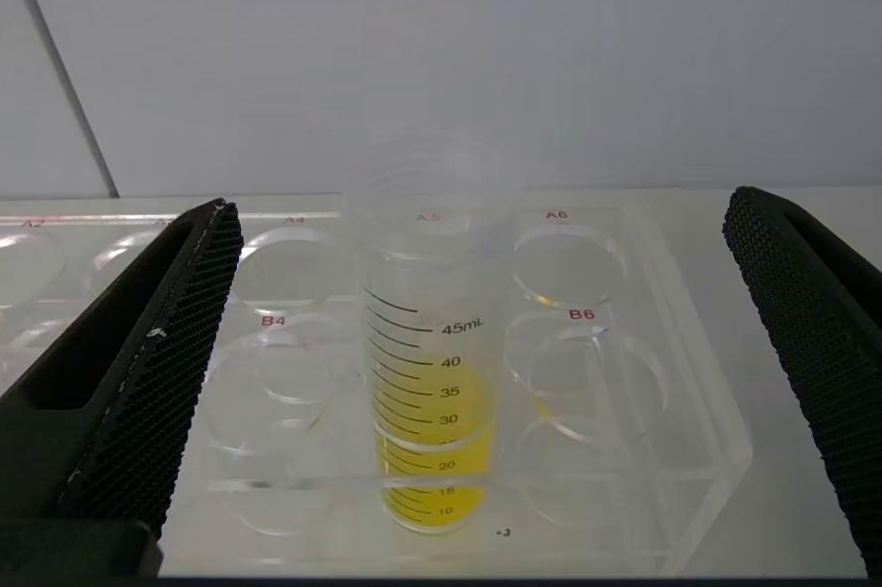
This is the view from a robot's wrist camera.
### need width of the emptied graduated test tube
Measure in inches. No need to be exact.
about 1 in

### Can you tell how far the emptied graduated test tube is from the camera? Measure in inches. No need to be exact.
about 12 in

